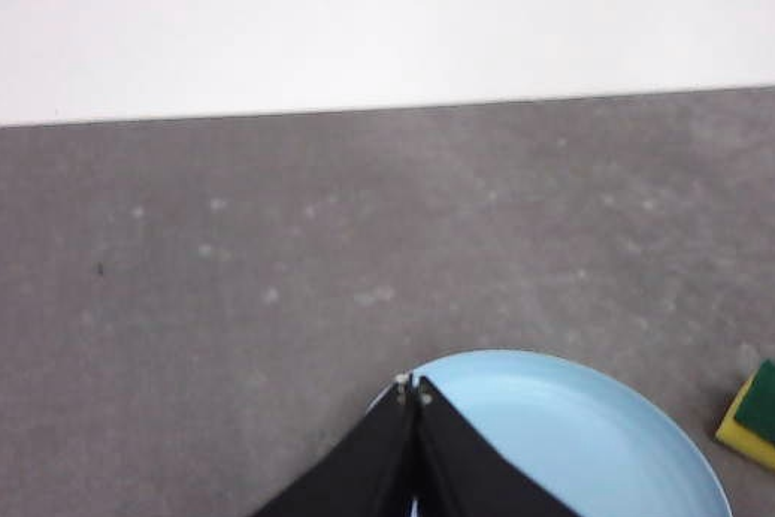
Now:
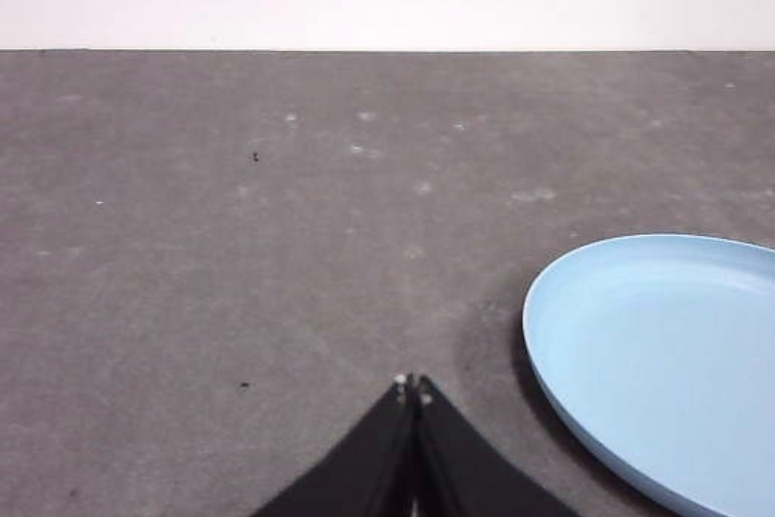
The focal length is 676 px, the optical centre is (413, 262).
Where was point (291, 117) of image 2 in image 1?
[139, 212]
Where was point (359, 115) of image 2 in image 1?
[209, 205]
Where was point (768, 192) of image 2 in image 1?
[580, 272]
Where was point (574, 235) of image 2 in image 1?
[407, 341]
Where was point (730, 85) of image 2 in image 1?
[562, 143]
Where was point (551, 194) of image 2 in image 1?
[391, 293]
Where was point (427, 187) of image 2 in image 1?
[274, 294]
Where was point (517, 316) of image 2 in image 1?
hidden
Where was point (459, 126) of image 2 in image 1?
[308, 211]
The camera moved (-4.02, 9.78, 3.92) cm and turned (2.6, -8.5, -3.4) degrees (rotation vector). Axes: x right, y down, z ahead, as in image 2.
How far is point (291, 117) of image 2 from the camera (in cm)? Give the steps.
In image 1: (139, 212)
Lens distortion: small
Corrected for the turn = (139, 212) rotated by (-2.6, 8.5, 3.4) degrees = (253, 232)
Shift in y = 232 - 117 = 115 px
Pixels from centre = 232 - 262 = -30 px
Depth = (focal length × move down - pixels from centre × move ahead) / shift = (676 × 9.78 - (-30) × 3.92) / 115 = (6611.28 - (-117.6)) / 115 = 6728.88 / 115 = 58.5 cm
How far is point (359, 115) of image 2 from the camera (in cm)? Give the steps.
In image 1: (209, 205)
Lens distortion: small
Corrected for the turn = (209, 205) rotated by (-2.6, 8.5, 3.4) degrees = (318, 229)
Shift in y = 229 - 115 = 114 px
Pixels from centre = 229 - 262 = -33 px
Depth = (focal length × move down - pixels from centre × move ahead) / shift = (676 × 9.78 - (-33) × 3.92) / 114 = (6611.28 - (-129.36)) / 114 = 6740.64 / 114 = 59.1 cm
